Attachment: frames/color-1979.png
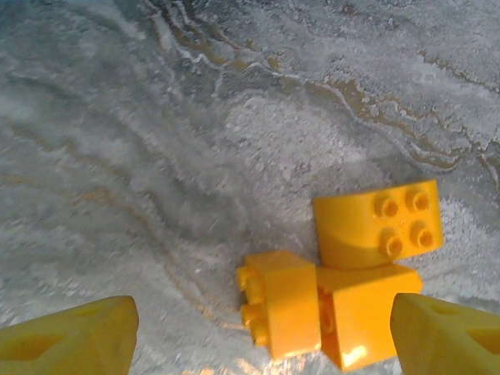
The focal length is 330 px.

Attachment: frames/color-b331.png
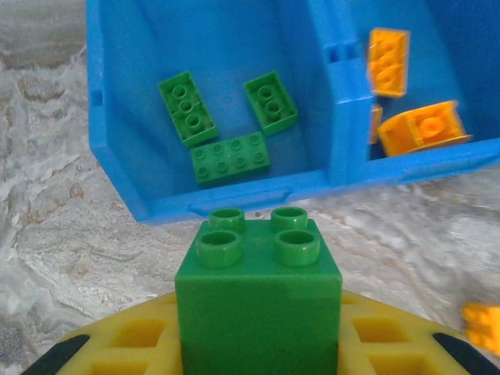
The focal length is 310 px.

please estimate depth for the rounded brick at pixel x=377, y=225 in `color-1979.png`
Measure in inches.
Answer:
5.3
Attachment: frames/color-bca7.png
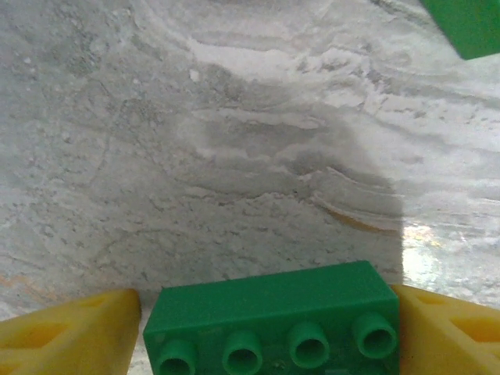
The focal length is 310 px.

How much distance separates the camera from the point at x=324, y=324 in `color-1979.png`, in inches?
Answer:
5.0
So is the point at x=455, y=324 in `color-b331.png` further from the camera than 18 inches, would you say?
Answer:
no
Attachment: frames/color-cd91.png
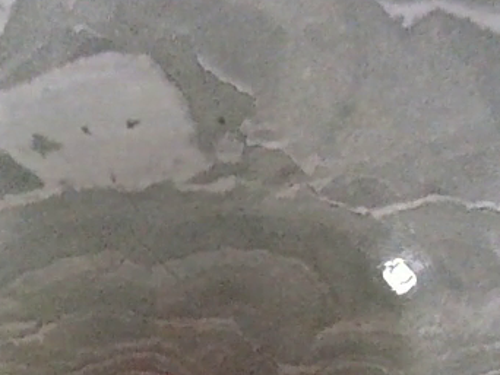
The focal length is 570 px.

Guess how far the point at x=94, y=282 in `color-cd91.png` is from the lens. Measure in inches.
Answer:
3.4
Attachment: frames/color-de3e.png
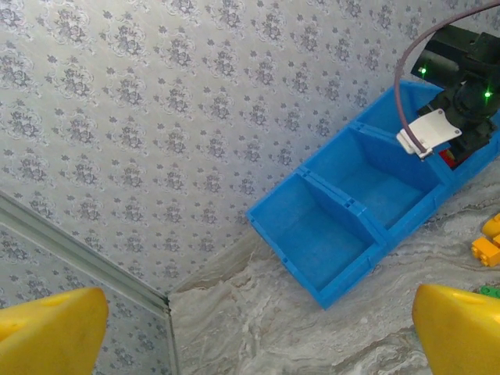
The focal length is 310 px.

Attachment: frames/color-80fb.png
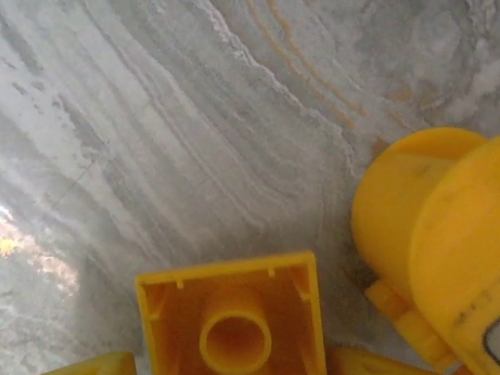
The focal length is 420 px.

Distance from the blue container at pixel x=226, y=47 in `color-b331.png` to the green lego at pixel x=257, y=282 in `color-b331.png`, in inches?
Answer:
11.7
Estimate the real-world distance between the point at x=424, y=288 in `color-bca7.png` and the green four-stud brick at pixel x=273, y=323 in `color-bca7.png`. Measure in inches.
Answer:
2.1
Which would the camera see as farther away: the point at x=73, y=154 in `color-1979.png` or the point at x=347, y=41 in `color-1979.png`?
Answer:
point at x=347, y=41 in `color-1979.png`
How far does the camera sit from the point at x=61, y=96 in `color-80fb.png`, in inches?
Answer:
3.5
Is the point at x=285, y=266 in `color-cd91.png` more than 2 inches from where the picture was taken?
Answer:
yes
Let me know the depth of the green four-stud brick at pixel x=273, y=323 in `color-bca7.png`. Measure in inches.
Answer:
2.9
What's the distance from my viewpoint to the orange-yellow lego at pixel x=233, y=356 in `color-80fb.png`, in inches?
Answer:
3.1
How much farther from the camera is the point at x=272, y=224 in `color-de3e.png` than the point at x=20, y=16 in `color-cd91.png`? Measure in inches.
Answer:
23.9
